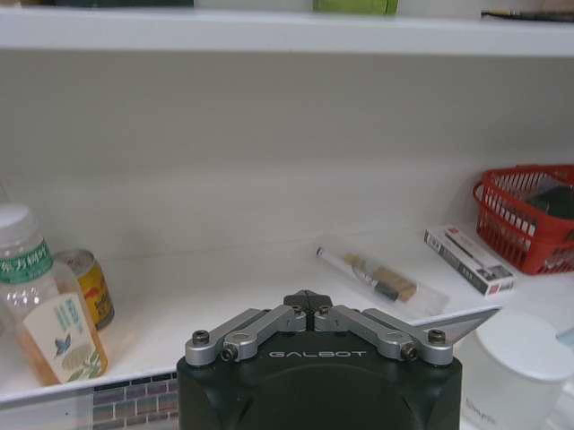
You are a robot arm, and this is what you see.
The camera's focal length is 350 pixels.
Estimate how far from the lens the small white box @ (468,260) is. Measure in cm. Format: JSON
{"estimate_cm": 54.4}

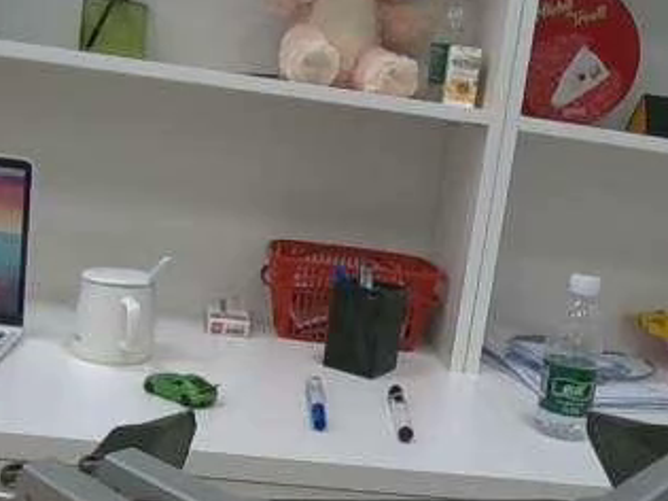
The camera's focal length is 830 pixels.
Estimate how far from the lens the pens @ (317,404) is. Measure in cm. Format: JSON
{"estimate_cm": 87.2}

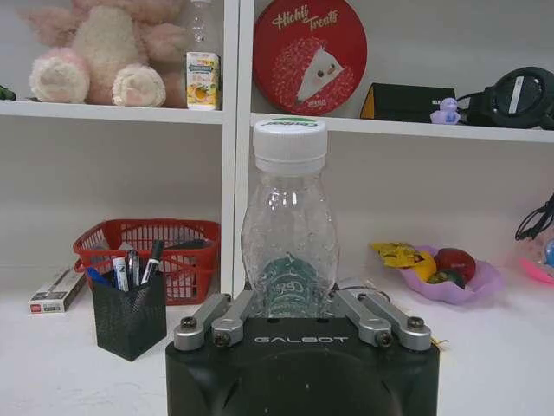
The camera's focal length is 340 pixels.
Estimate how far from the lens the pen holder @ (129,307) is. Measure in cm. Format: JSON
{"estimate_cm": 45.0}

